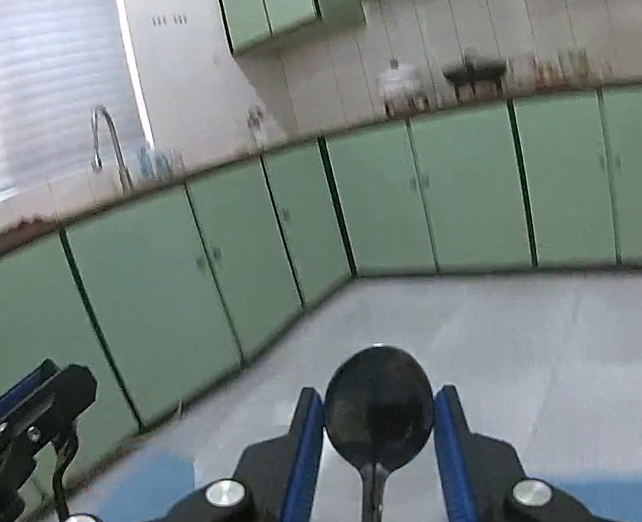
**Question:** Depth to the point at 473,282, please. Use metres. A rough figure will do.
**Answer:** 2.1

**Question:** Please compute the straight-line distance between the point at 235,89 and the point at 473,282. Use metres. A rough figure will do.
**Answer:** 1.6

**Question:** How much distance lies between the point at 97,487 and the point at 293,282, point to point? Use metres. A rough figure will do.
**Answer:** 1.2

